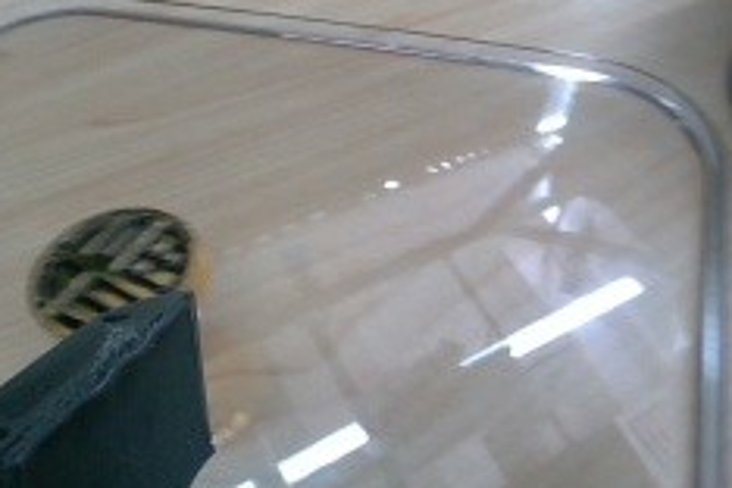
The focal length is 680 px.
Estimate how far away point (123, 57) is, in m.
0.22
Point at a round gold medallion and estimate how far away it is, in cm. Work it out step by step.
Pixel: (120, 258)
Edge pixels: (31, 291), (191, 237)
Span in pixels = sqrt((191 - 31)**2 + (291 - 237)**2) = 169 px
Real span ~ 3.1 cm
Depth = focal length * real span / span in pixels = 680 * 3.1 / 169 = 12.5 cm
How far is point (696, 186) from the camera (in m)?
0.19
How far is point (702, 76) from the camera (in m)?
0.21
